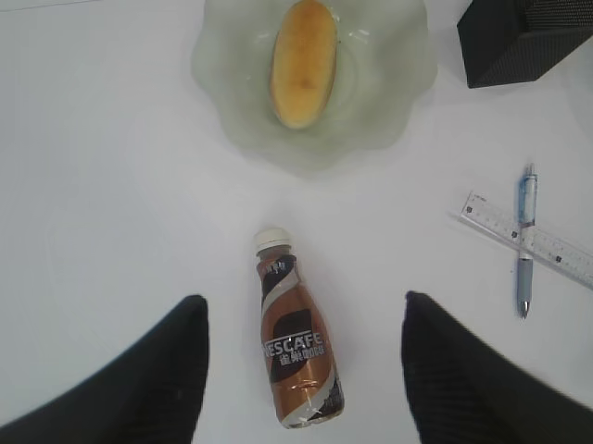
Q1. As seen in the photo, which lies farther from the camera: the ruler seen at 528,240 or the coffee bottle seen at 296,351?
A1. ruler

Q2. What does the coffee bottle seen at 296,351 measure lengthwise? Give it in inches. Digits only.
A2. 6.4

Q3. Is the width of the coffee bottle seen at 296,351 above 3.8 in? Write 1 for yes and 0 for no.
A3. 0

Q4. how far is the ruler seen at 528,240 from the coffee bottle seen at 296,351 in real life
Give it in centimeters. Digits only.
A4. 24.6

